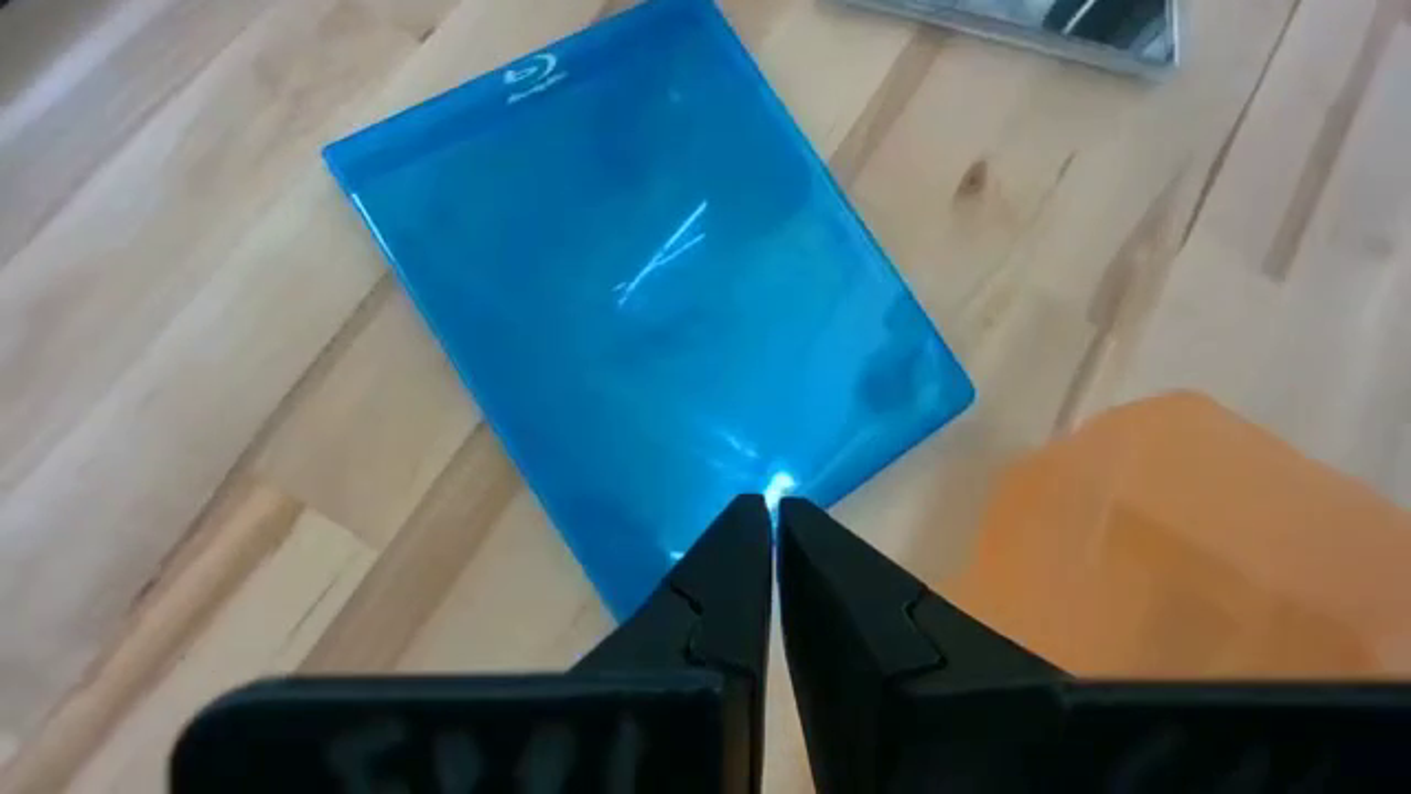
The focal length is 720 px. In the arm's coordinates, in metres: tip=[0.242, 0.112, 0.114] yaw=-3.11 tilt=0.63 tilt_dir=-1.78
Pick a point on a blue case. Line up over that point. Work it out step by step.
Blue case: at (702, 360)
Where the gripper would land: (685, 562)
Error right in the picture ≈ 0.004 m
Error up in the picture ≈ 0.060 m
Picture right, in the arm's axes = (cos(yaw), sin(yaw)) = (cos(-3.11), sin(-3.11)) = (-1.000, -0.032)
Picture up, in the arm's axes = (-sin(yaw), cos(yaw)) = (0.032, -1.000)
Move = error right * picture right + error up * picture up = 0.004 * (-1.000, -0.032) + 0.060 * (0.032, -1.000) = (-0.002, -0.060) m
Goal = tip + move = (0.242, 0.112) + (-0.002, -0.060) = (0.240, 0.052) m
Distance to move = sqrt((-0.002)^2 + (-0.060)^2) = 0.060 m
Lined up to begin with (within 0.02 m)? 0.060 >= 0.02, so no
